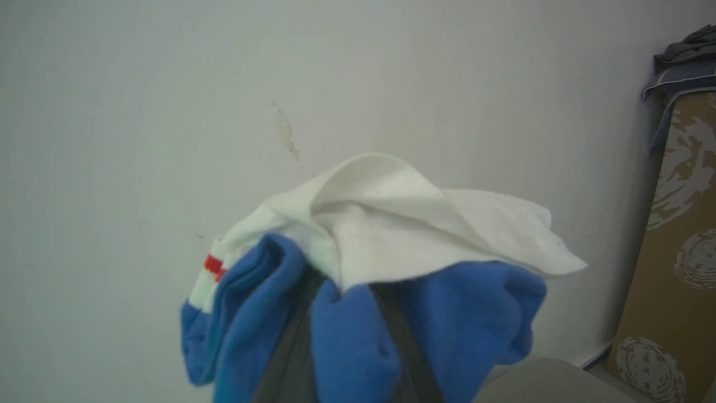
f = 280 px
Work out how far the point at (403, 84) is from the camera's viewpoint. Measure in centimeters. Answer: 39.5 centimeters
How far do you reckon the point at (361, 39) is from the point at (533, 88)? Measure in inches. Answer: 12.9 inches
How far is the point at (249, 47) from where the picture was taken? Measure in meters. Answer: 0.323 meters
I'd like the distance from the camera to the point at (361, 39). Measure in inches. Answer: 14.2 inches
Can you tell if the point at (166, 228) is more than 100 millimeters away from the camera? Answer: Yes
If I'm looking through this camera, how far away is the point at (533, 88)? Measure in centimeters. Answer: 47.9 centimeters
